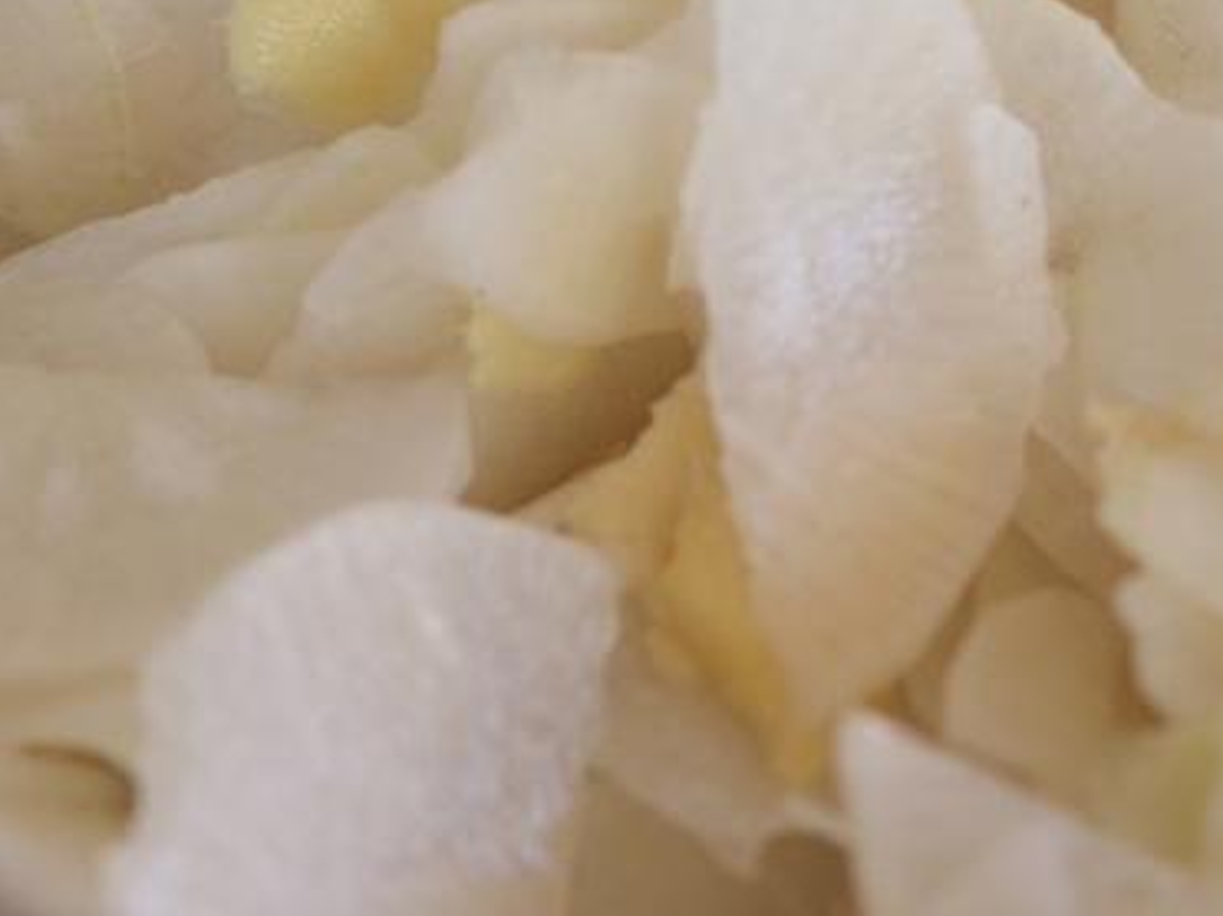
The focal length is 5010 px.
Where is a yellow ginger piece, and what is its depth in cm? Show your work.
Position in the image: (690, 568)
Endpoints: (634, 446), (789, 782)
Size in pixels = sqrt((789 - 634)^2 + (782 - 446)^2) = 370 px
Real size ≈ 2.5 cm
Distance = focal length * real size / size in pixels = 5010 * 2.5 / 370 = 33.9 cm
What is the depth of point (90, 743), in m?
0.331
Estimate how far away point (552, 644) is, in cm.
33.3
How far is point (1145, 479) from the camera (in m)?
0.335
